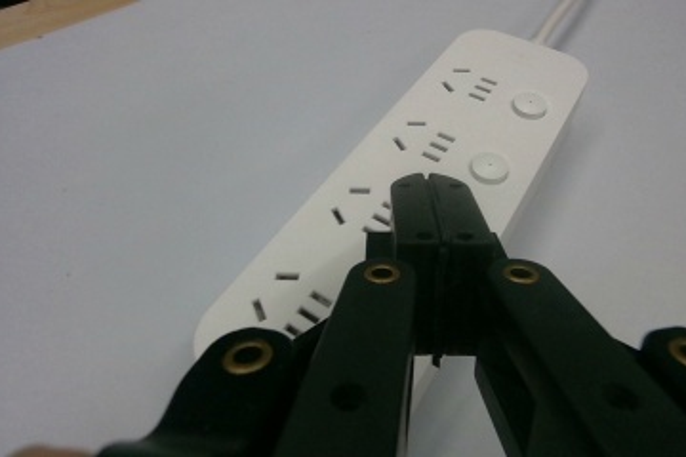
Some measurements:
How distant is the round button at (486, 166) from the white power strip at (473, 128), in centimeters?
2.3 cm

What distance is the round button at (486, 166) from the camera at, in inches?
6.3 in

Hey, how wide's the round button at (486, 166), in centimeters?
1.4 cm

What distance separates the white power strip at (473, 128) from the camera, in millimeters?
173 mm

